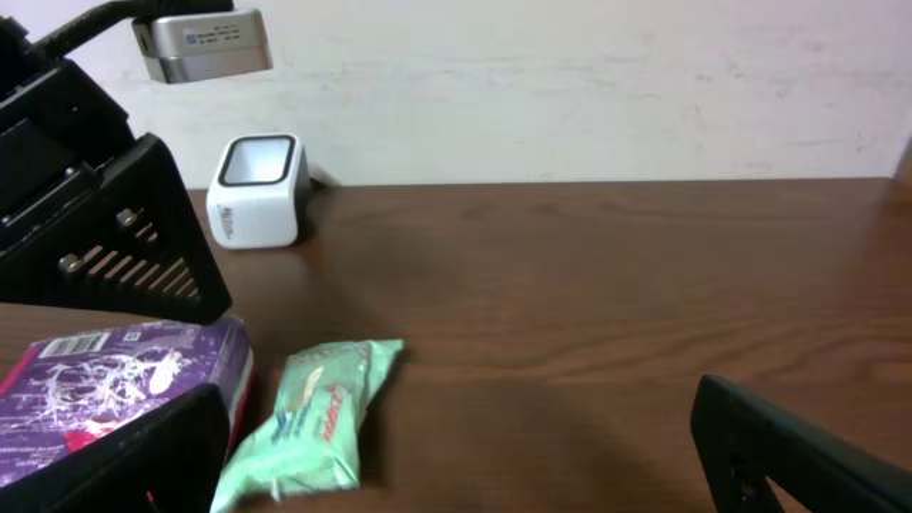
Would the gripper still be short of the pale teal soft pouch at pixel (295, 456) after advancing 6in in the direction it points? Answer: no
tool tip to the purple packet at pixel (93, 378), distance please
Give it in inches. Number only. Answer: 9.8
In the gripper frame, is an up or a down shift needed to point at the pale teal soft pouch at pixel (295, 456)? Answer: down
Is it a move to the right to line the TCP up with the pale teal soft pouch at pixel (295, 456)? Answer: no
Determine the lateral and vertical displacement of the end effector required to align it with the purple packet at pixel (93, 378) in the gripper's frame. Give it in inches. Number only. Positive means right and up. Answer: (-7.7, -3.7)
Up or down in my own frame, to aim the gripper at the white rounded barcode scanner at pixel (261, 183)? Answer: down
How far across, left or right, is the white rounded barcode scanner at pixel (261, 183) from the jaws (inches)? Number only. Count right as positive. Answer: -7.6
